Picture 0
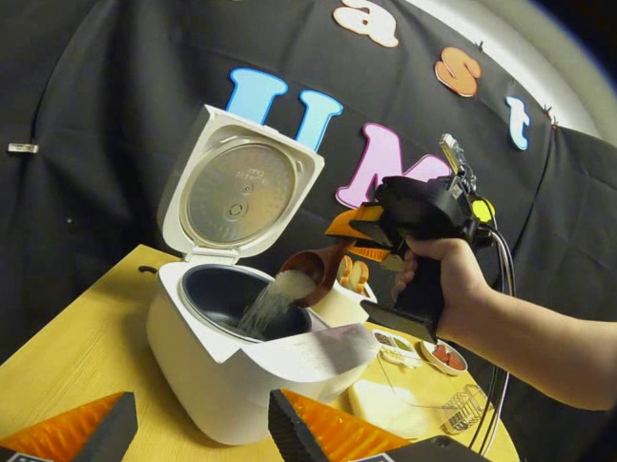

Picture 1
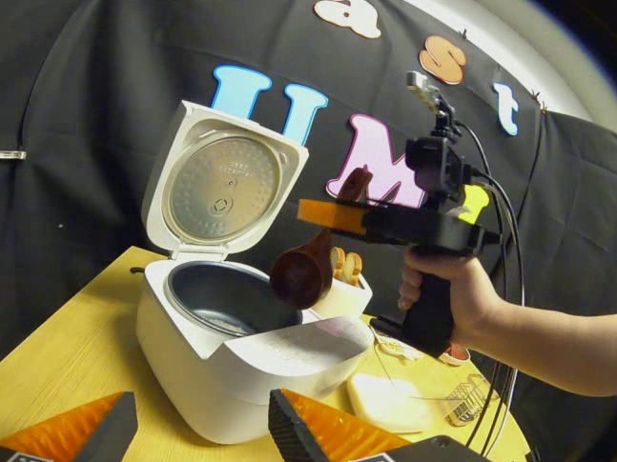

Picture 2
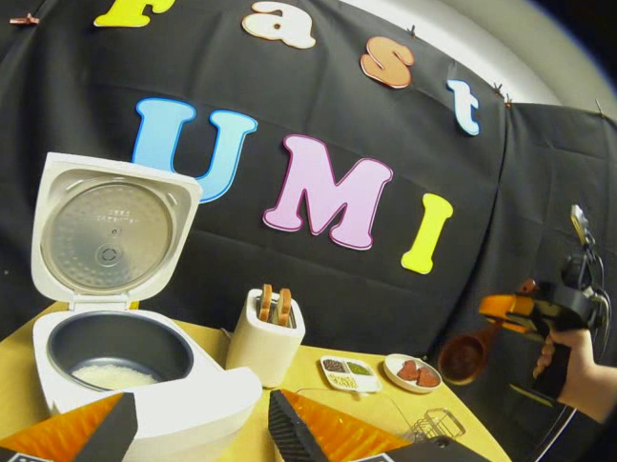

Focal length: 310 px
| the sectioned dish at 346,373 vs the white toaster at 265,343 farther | sectioned dish |
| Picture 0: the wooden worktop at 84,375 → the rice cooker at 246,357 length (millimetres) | 237 |
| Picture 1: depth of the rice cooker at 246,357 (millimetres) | 229 |
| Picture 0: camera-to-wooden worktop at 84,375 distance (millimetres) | 264 |
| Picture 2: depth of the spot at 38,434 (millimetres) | 54 |
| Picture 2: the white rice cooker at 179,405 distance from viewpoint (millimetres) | 212 |
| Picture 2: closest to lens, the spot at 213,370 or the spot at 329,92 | spot at 213,370 |
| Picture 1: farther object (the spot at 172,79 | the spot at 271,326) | spot at 172,79 |
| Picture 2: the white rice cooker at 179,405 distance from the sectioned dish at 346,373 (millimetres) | 573 |
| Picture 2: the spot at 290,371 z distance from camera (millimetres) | 642 |
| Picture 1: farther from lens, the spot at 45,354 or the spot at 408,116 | spot at 408,116 |
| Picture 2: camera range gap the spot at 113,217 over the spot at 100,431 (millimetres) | 275 |
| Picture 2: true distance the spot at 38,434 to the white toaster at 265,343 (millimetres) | 494 |
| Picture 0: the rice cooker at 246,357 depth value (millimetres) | 239 |
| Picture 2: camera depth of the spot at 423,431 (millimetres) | 463 |
